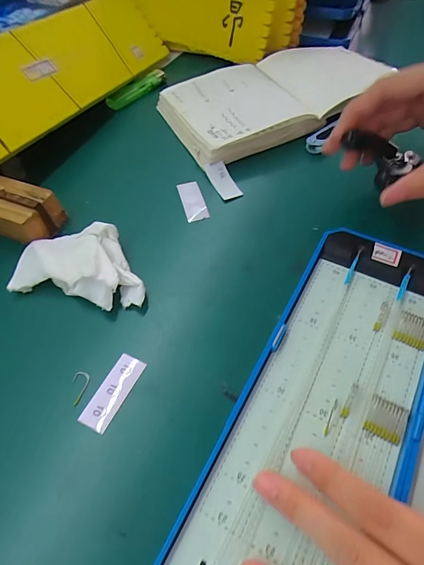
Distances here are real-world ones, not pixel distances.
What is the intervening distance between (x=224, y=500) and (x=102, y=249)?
17.9 centimetres

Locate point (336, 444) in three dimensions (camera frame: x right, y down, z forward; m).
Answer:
(0.067, 0.086, 0.186)

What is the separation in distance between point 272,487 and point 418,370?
11.1 centimetres

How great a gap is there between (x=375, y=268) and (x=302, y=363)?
0.09 meters

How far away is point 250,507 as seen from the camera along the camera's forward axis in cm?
17.3

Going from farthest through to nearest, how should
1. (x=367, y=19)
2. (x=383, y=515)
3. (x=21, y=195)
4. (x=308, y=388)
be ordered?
(x=367, y=19) → (x=21, y=195) → (x=308, y=388) → (x=383, y=515)

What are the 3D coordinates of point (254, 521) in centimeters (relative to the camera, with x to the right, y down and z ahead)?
(2.1, 11.6, 17.0)

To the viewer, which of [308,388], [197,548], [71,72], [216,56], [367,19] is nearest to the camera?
[197,548]

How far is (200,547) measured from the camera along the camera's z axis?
0.17m

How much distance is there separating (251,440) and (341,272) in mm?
130

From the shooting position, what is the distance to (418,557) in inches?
5.21

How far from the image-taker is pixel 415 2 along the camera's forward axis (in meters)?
0.52

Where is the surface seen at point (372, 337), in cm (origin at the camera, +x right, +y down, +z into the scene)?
(10.1, 3.4, 21.9)

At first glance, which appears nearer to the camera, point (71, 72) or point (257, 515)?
point (257, 515)

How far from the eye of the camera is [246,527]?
168mm

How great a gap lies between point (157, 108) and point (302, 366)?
0.32 meters

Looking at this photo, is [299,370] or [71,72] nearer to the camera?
[299,370]

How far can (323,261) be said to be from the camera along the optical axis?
253 mm

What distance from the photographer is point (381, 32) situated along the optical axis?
53.2 cm

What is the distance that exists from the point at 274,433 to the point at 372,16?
592 millimetres

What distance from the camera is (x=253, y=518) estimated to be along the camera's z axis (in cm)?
17.1

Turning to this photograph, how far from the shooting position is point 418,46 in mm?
572
